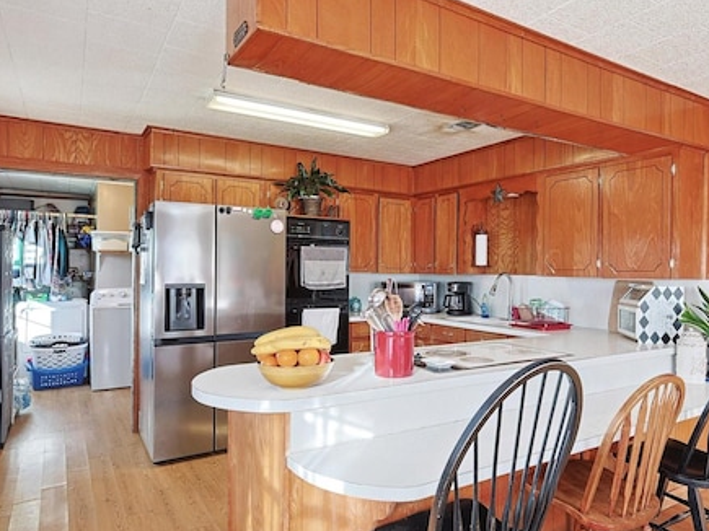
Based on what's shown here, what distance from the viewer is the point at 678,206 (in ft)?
9.69

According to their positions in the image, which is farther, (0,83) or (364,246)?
(364,246)

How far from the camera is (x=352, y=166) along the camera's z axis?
4.92 metres

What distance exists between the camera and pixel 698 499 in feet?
6.89

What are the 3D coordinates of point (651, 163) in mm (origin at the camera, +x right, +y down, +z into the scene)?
(1788, -613, 3081)

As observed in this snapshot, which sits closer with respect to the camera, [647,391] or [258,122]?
[647,391]

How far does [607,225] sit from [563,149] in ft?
2.11

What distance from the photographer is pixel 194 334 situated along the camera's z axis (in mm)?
3808

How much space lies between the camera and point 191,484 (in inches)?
132

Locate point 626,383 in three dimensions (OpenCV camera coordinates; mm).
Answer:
(1392, 604, 2622)

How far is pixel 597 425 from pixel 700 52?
175cm

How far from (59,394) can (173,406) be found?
273 cm

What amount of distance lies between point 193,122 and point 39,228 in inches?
142

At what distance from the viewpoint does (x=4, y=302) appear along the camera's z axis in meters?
4.02

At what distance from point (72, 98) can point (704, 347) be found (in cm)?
390

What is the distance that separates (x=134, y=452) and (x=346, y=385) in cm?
273

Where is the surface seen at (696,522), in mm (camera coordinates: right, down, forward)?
(1412, 1059, 2090)

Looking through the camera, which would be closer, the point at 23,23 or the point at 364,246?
the point at 23,23

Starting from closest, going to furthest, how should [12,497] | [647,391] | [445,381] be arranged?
[647,391], [445,381], [12,497]

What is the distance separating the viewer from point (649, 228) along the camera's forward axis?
122 inches

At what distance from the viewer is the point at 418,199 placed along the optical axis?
5.22 meters

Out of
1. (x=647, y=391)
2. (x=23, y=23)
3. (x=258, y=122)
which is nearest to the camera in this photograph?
(x=647, y=391)

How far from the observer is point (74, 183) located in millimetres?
6492
